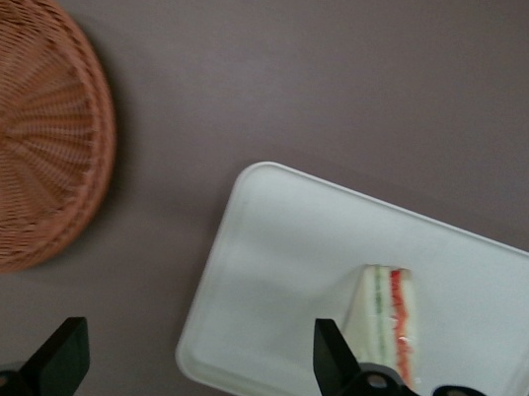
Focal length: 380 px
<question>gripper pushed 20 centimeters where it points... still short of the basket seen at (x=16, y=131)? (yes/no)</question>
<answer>Yes</answer>
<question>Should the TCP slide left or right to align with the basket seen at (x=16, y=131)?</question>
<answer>Left</answer>
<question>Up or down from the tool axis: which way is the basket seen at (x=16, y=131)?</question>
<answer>Up</answer>
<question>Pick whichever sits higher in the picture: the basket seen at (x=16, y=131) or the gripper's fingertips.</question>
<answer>The basket seen at (x=16, y=131)</answer>
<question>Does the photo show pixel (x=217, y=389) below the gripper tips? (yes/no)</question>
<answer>Yes</answer>
